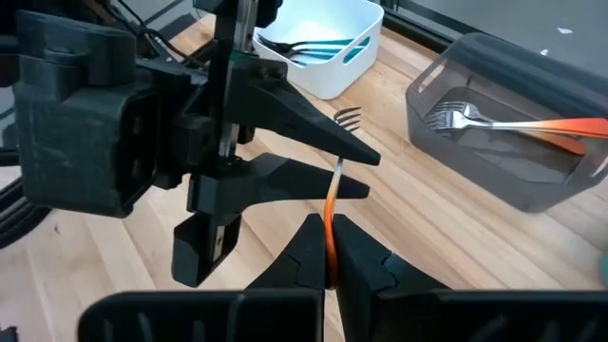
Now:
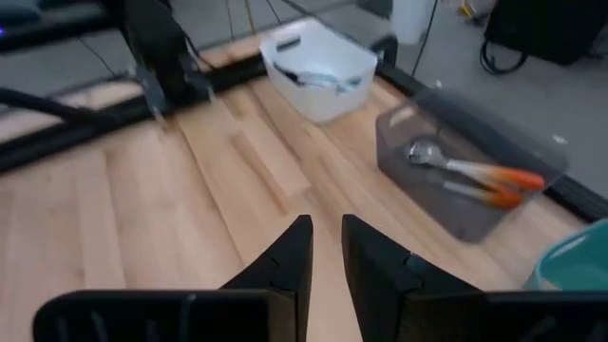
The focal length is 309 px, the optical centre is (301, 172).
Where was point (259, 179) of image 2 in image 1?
hidden
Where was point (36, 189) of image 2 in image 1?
[47, 244]
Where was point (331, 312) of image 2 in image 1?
hidden
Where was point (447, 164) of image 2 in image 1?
[494, 125]
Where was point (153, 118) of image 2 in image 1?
hidden
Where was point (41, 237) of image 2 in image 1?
[72, 298]
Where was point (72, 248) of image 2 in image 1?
hidden
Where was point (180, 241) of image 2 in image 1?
[218, 273]
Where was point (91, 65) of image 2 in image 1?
hidden
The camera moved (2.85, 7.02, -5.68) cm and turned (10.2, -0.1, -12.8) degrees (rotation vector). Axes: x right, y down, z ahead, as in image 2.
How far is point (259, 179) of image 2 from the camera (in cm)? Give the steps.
In image 1: hidden, so can't triangulate
Estimated depth ≈ 46.9 cm
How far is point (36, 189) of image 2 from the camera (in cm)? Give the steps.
In image 1: (47, 244)
Lens distortion: small
Corrected for the turn = (47, 244) rotated by (-10.2, 0.1, 12.8) degrees = (21, 242)
Parallax in y = 242 − 189 = 53 px
Pixels from centre = 242 − 172 = 70 px
Depth = (focal length × move down − pixels from centre × move ahead) / parallax = (309 × 7.02 − 70 × (-5.68)) / 53 = (2169.18 − (-397.6)) / 53 = 2566.78 / 53 = 48.4 cm
